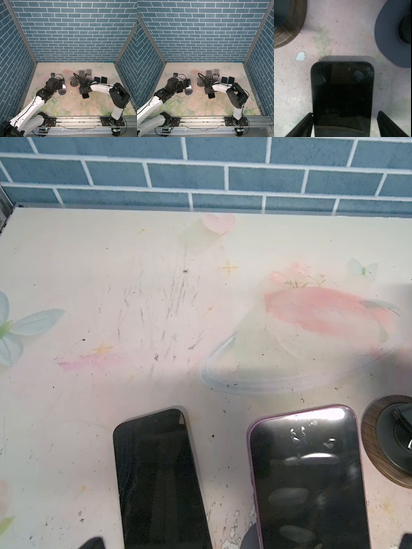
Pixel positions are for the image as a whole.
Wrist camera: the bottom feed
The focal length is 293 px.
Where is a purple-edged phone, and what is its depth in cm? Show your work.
Position in the image: (309, 500)
Edges: (257, 520), (365, 509)
Span in the image = √((365 - 257)² + (520 - 509)²) = 109 px
Physical span ≈ 7.0 cm
Distance from the camera = focal length × physical span / span in the image = 293 × 7.0 / 109 = 18.8 cm
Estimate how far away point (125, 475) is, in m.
0.281
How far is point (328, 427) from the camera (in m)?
0.183
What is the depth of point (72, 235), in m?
0.438
